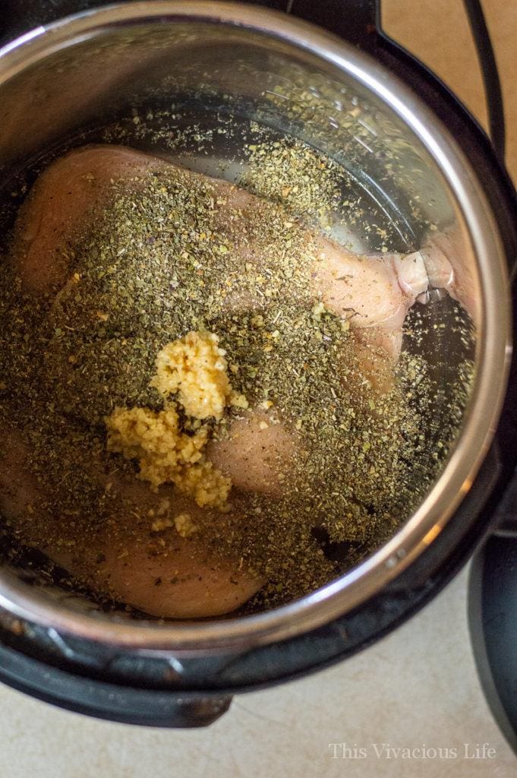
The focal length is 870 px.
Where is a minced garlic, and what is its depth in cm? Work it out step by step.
Location: (168, 453)
Opposite edges: (114, 412), (227, 498)
Size in the image = sqrt((227 - 114)**2 + (498 - 412)**2) = 142 px
True size ~ 6.5 cm
Depth = focal length * true size / size in the image = 870 * 6.5 / 142 = 39.8 cm
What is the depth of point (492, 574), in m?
0.42
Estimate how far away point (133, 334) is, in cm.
41.2
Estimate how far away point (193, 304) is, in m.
0.41
